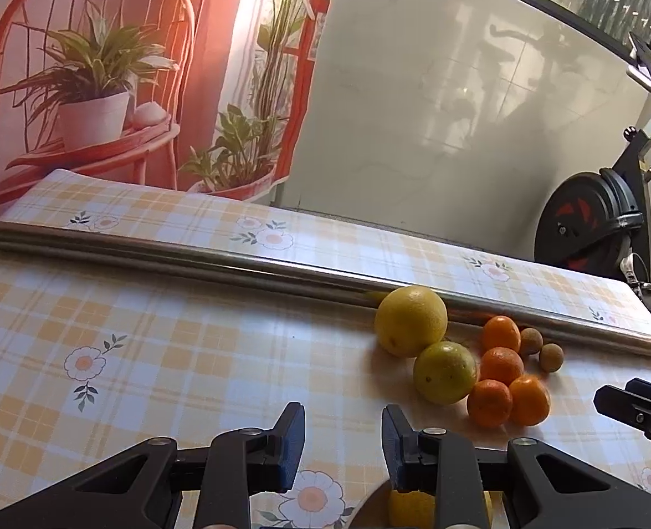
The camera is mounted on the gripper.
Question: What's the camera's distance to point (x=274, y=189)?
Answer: 124.1 cm

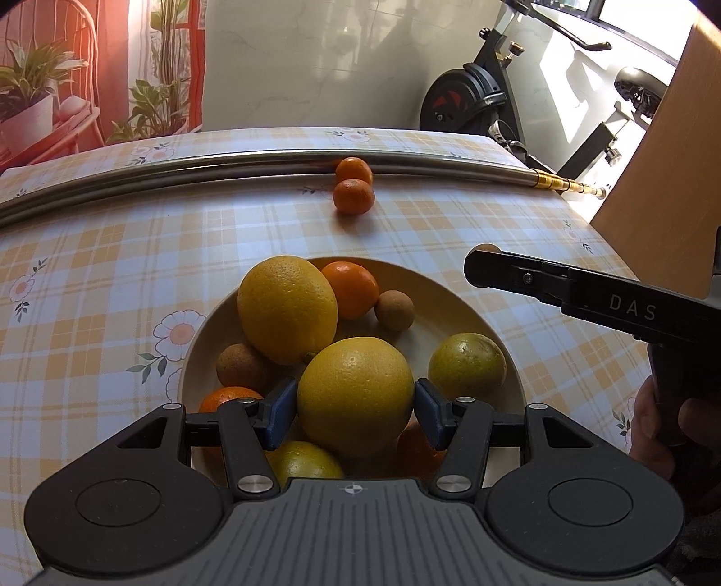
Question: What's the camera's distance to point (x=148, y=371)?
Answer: 17.7 cm

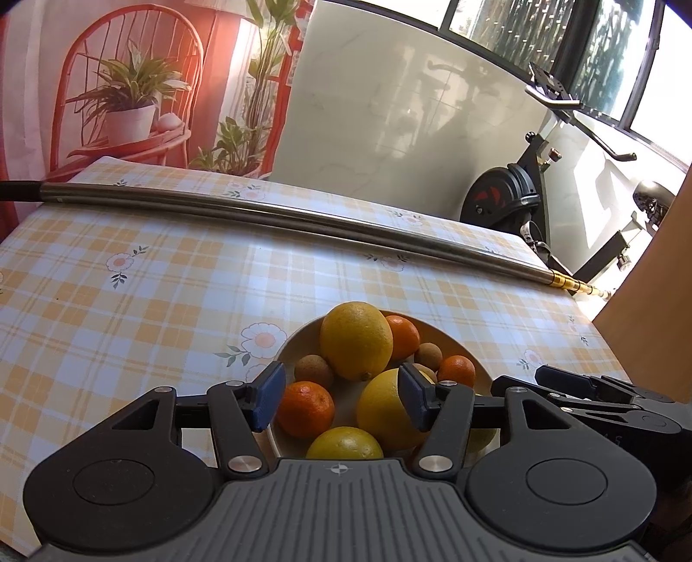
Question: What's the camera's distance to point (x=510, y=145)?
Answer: 140.2 cm

